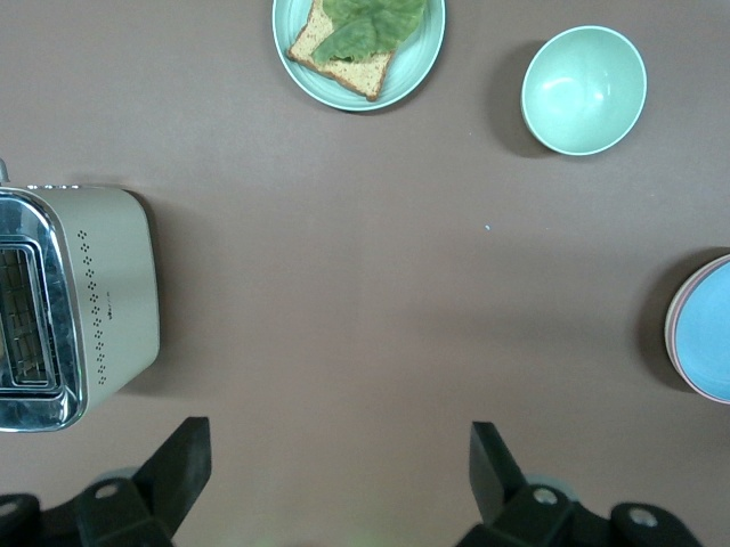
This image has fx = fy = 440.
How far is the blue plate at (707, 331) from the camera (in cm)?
55.7
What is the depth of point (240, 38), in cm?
53.3
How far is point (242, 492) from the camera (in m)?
0.662
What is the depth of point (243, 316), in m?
0.606
